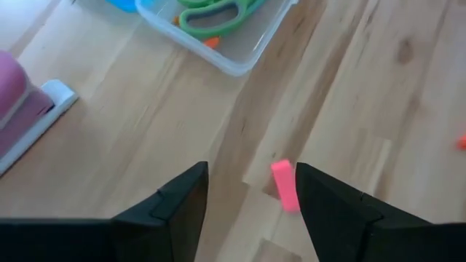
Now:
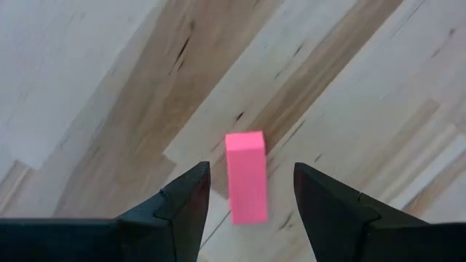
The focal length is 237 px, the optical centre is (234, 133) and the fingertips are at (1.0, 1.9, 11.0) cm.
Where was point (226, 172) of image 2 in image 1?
[275, 183]
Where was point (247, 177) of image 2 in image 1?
[287, 183]
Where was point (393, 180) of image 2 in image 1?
[360, 179]
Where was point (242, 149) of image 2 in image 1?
[280, 169]
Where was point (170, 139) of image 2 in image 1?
[244, 171]
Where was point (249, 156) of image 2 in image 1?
[284, 172]
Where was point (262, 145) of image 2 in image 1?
[289, 164]
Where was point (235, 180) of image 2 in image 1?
[281, 186]
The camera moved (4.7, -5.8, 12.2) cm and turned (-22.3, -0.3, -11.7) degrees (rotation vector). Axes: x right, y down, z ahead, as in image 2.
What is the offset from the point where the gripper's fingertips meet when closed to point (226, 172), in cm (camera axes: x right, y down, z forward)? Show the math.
In image 1: (275, 183)
Lens distortion: small
With the camera's turn undone = (275, 183) rotated by (22.3, 0.3, 11.7) degrees = (274, 98)
Disparity in y = 98 − 172 = -74 px
Pixels from centre = 98 − 133 = -35 px
Depth = (focal length × move down − pixels from centre × move ahead) ÷ disparity = (237 × (-5.8) − (-35) × 12.2) ÷ (-74) = (-1374.6 − (-427)) ÷ (-74) = -947.6 ÷ (-74) = 12.8 cm
Right of the camera = (x − centre x) × depth ÷ focal length = (226 − 234) × 12.8 ÷ 237 = -0.4 cm
Down from the camera = (y − centre y) × depth ÷ focal length = (172 − 133) × 12.8 ÷ 237 = 2.1 cm
Offset = (right, down, depth) − fingertips = (-0.4, 2.1, 12.8) − (1.0, 1.9, 11.0) = (-1.4, 0.2, 1.8) cm
Would the fingertips close on that exact spot? no
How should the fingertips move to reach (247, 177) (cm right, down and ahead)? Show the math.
In image 1: (287, 183)
Lens distortion: small
With the camera's turn undone = (287, 183) rotated by (22.3, 0.3, 11.7) degrees = (286, 100)
Disparity in y = 100 − 177 = -77 px
Pixels from centre = 100 − 133 = -33 px
Depth = (focal length × move down − pixels from centre × move ahead) ÷ disparity = (237 × (-5.8) − (-33) × 12.2) ÷ (-77) = (-1374.6 − (-402.6)) ÷ (-77) = -972 ÷ (-77) = 12.6 cm
Right of the camera = (x − centre x) × depth ÷ focal length = (247 − 234) × 12.6 ÷ 237 = 0.7 cm
Down from the camera = (y − centre y) × depth ÷ focal length = (177 − 133) × 12.6 ÷ 237 = 2.3 cm
Offset = (right, down, depth) − fingertips = (0.7, 2.3, 12.6) − (1.0, 1.9, 11.0) = (-0.3, 0.4, 1.6) cm
Would the fingertips close on that exact spot? maybe
